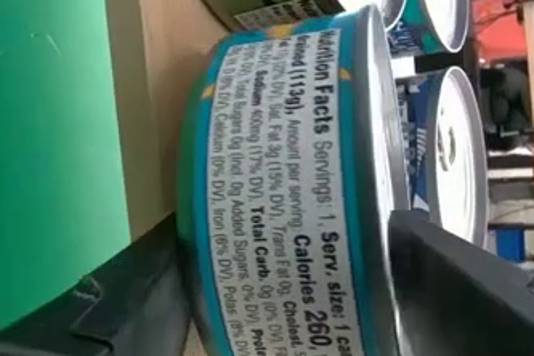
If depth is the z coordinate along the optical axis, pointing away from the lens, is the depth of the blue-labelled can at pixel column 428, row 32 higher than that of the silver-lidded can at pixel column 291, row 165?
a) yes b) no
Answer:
a
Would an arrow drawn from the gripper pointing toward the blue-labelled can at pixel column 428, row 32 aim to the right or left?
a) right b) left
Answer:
a
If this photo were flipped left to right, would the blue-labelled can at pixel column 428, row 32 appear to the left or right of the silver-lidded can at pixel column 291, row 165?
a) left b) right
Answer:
a
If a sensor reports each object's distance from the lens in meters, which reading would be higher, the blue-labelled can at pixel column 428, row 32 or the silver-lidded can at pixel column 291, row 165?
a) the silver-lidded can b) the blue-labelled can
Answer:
b
